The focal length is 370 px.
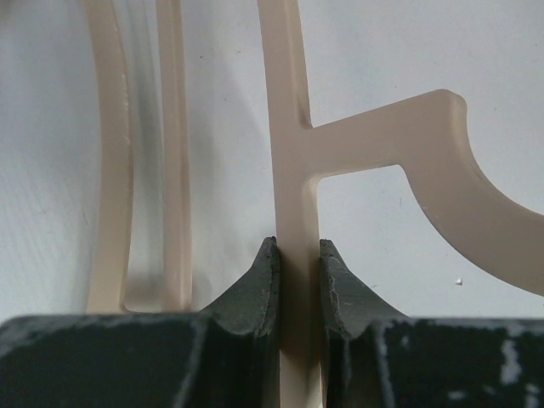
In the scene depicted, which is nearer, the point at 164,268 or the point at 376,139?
the point at 376,139

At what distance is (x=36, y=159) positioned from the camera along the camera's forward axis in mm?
218

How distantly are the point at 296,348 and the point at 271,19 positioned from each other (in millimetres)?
117

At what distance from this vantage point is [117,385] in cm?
3.2

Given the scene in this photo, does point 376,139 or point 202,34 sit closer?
point 376,139

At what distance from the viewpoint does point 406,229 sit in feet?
0.737

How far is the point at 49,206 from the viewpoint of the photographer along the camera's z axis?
215 mm

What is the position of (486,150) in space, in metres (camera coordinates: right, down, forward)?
(0.146, -0.037, 0.234)

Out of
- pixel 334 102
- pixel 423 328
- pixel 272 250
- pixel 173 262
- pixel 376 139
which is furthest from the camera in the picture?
pixel 334 102

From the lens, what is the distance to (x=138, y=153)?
0.222 metres

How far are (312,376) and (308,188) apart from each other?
6.0cm

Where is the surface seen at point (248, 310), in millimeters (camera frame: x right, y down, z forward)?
(-5, 23, 79)

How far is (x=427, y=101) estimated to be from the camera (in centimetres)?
9.4

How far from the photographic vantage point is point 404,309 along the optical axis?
0.217 meters

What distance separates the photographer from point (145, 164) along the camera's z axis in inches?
8.70

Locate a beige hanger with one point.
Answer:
(289, 127)
